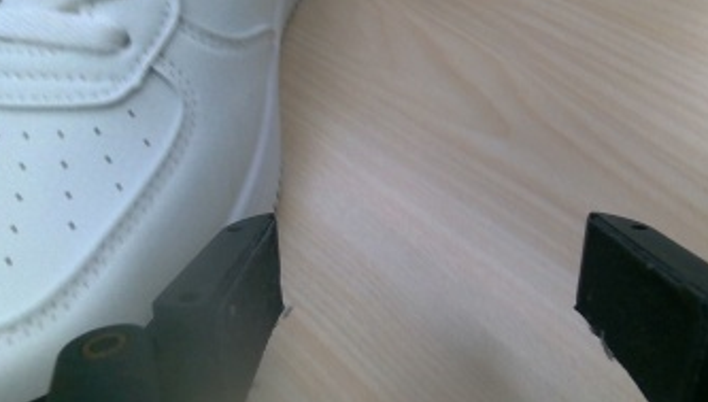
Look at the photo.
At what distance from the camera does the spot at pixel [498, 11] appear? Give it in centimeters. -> about 20 cm
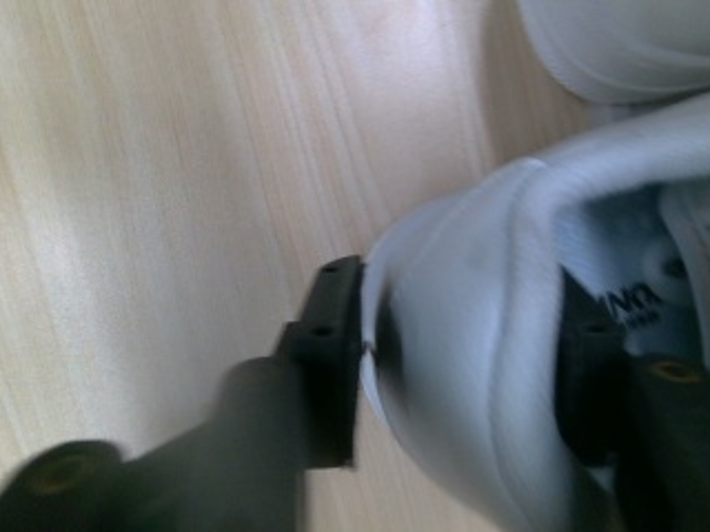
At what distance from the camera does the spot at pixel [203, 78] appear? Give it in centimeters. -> about 17 cm
